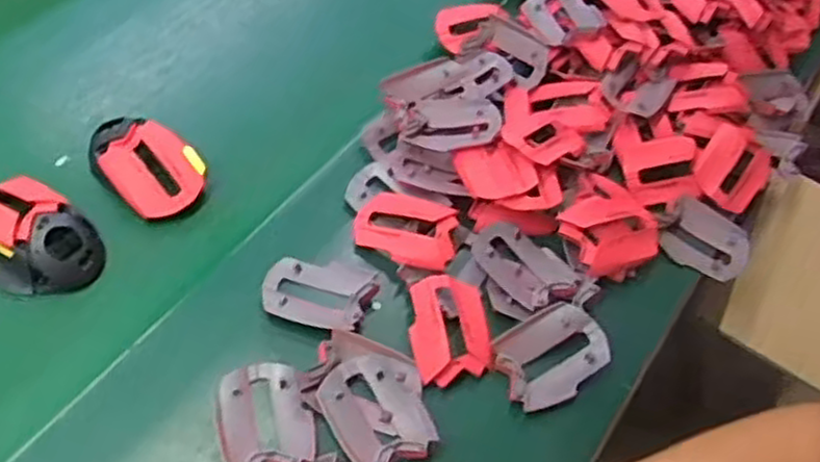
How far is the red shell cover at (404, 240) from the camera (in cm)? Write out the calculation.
Opposite edges: (353, 222), (455, 248)
Real size ~ 8.1 cm
Size in the image = sqrt((455 - 353)**2 + (248 - 222)**2) = 105 px
Focal length ~ 770 px
Distance from the camera = focal length * real size / size in the image = 770 * 8.1 / 105 = 59.4 cm
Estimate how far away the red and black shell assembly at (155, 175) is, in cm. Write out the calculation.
Opposite edges: (102, 123), (194, 206)
Real size ~ 10.0 cm
Size in the image = sqrt((194 - 102)**2 + (206 - 123)**2) = 124 px
Distance from the camera = focal length * real size / size in the image = 770 * 10.0 / 124 = 62.1 cm
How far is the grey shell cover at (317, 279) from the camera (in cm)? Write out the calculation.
Opposite edges: (262, 282), (371, 304)
Real size ~ 8.2 cm
Size in the image = sqrt((371 - 262)**2 + (304 - 282)**2) = 111 px
Distance from the camera = focal length * real size / size in the image = 770 * 8.2 / 111 = 56.9 cm
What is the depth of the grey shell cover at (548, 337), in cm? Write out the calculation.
Opposite edges: (509, 395), (606, 335)
Real size ~ 8.2 cm
Size in the image = sqrt((606 - 509)**2 + (395 - 335)**2) = 114 px
Distance from the camera = focal length * real size / size in the image = 770 * 8.2 / 114 = 55.4 cm
